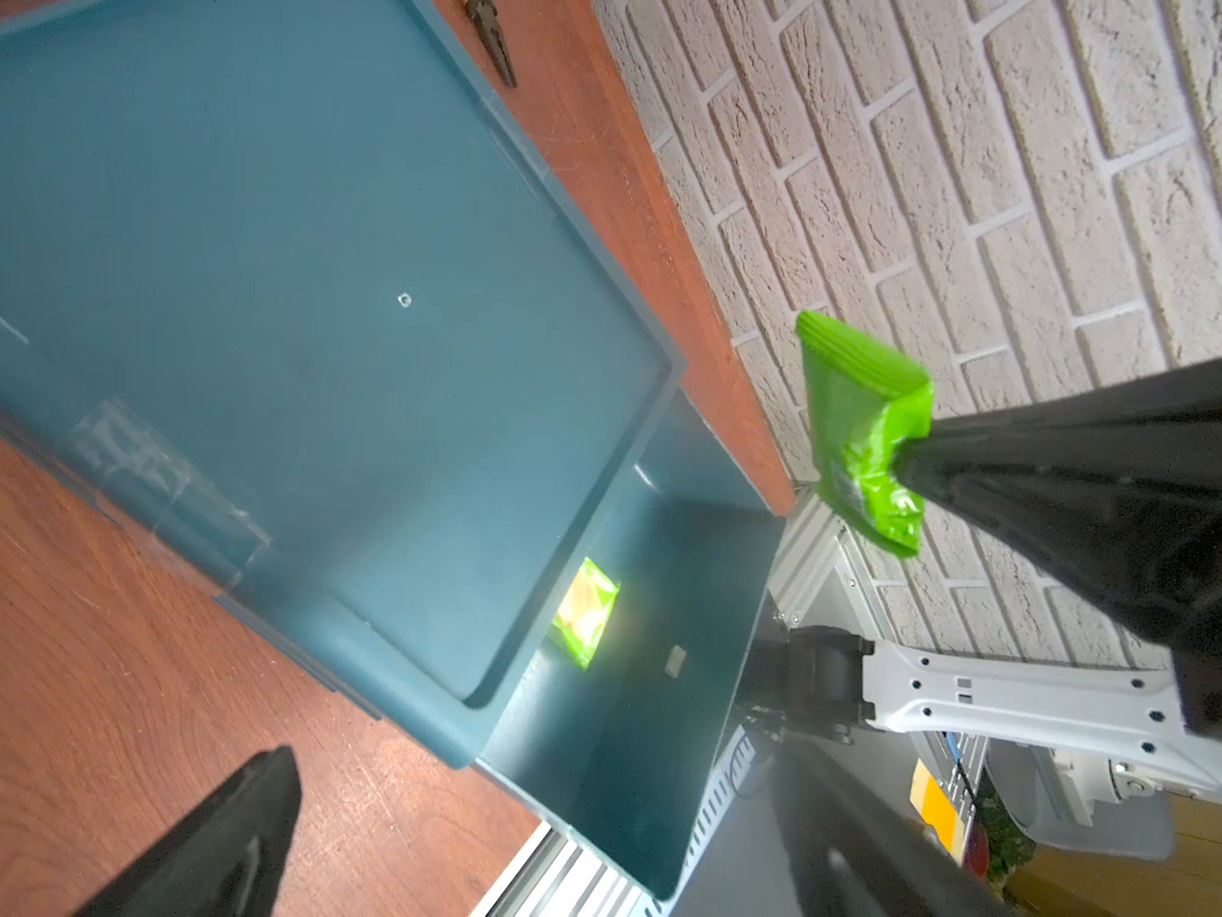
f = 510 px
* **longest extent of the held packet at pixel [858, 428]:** 7 cm.
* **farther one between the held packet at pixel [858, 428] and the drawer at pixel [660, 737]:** The drawer.
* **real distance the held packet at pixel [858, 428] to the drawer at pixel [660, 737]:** 16 cm.
